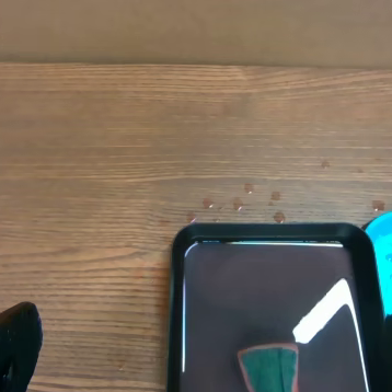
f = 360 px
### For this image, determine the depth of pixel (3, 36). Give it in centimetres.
47.5

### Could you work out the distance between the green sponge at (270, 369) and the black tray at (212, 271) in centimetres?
10.4

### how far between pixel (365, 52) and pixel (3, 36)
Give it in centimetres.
46.7

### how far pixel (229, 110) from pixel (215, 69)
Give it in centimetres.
6.8

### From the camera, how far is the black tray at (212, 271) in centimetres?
35.9

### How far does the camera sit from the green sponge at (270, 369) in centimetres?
29.6

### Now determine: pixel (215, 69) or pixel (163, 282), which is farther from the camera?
pixel (215, 69)

